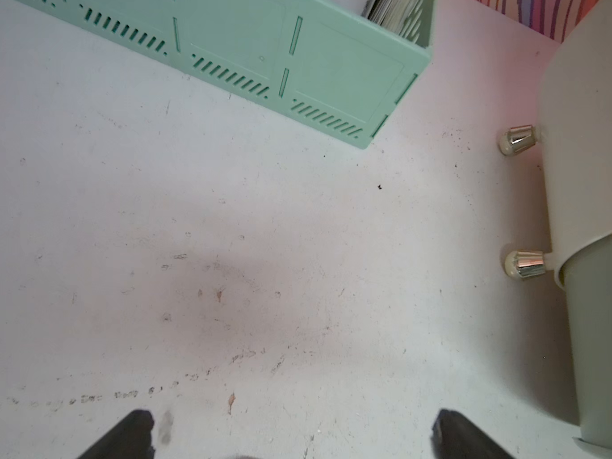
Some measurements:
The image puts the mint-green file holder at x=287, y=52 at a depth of 0.201 m.
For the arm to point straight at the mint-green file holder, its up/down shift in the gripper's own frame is 0.113 m up.
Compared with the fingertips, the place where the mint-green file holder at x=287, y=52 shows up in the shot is higher.
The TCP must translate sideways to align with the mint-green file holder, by 0.004 m left.
